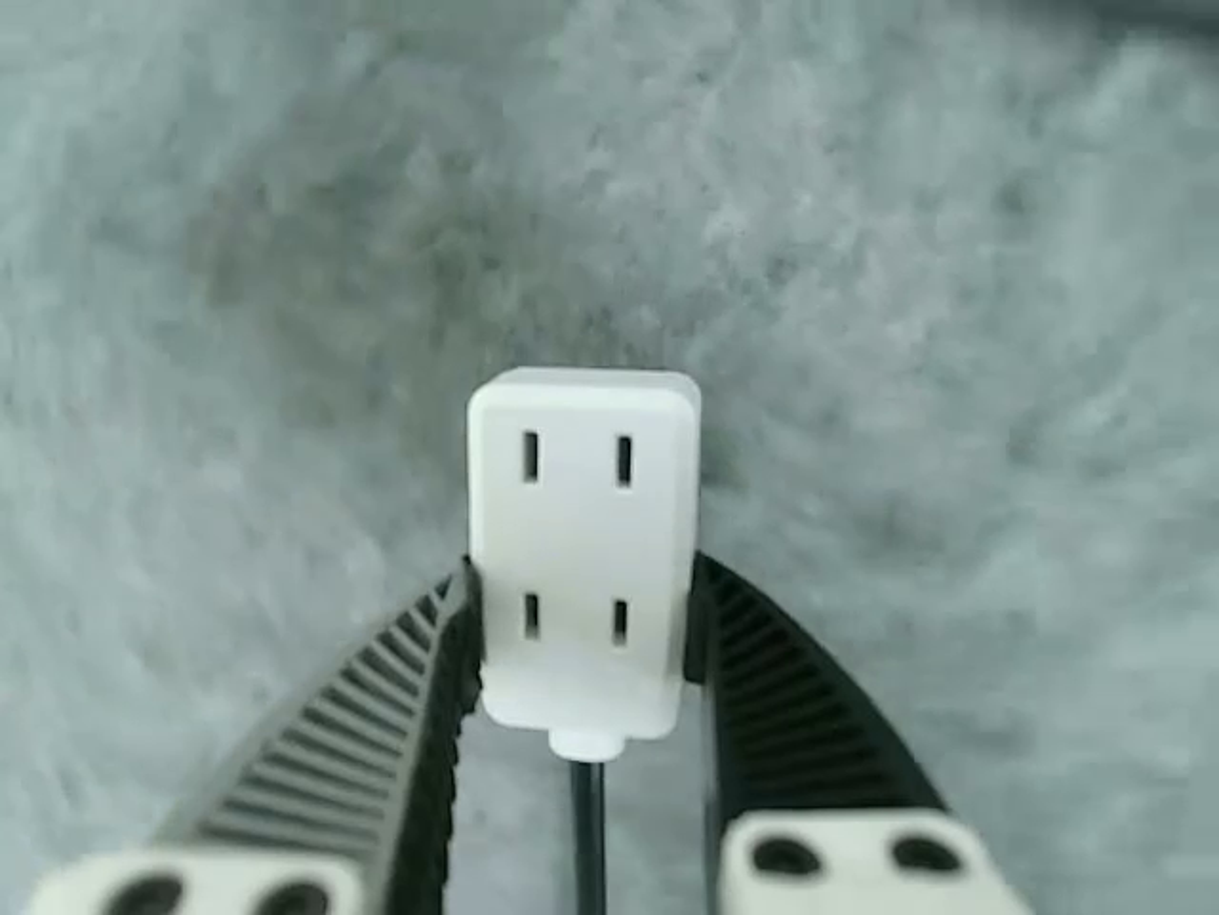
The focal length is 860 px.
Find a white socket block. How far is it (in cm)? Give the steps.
Location: (581, 452)
Edge pixels: (472, 561), (689, 567)
Size in pixels = √((689 - 472)² + (567 - 561)²) = 217 px
Real size ≈ 2.8 cm
Distance from the camera = focal length × real size / size in pixels = 860 × 2.8 / 217 = 11.1 cm
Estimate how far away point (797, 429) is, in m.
0.120
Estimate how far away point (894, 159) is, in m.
0.106
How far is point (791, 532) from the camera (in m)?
0.126
